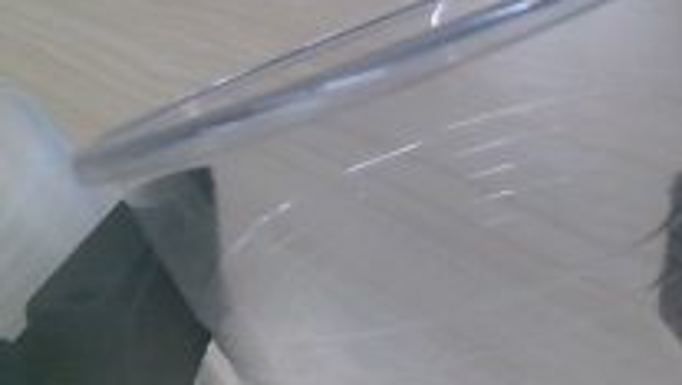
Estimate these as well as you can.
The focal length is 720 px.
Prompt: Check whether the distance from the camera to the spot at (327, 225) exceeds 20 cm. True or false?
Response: false

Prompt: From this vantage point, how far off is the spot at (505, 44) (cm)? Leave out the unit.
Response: 6.2

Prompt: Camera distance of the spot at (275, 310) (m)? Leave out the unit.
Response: 0.075

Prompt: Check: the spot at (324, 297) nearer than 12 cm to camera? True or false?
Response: true

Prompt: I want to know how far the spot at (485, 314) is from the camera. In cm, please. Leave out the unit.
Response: 7.0

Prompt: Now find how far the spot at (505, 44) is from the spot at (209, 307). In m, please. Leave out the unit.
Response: 0.042

